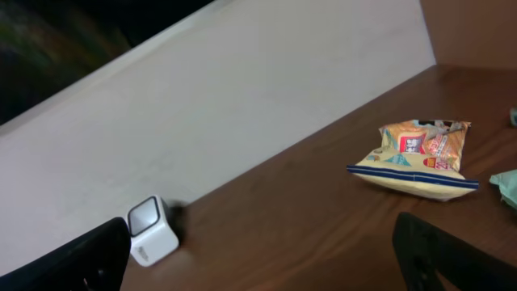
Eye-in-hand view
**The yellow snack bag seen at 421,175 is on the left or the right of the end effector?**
right

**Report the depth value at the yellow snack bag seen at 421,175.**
317 mm

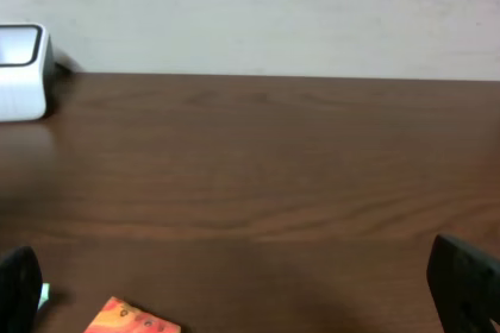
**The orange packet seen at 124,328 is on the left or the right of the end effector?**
left

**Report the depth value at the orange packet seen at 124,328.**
228 mm

